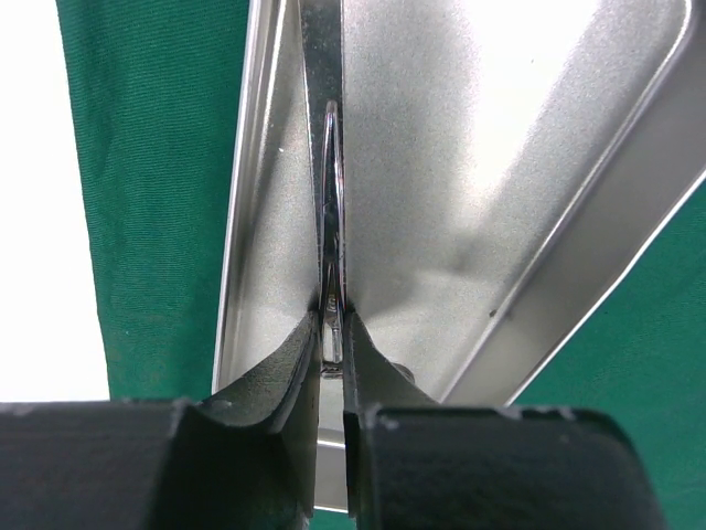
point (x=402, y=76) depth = 3.9 inches
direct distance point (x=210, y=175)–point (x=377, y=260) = 2.1 inches
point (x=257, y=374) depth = 3.6 inches
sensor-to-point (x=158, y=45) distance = 3.8 inches
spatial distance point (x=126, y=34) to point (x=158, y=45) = 0.3 inches
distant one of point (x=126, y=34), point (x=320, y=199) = Point (x=320, y=199)
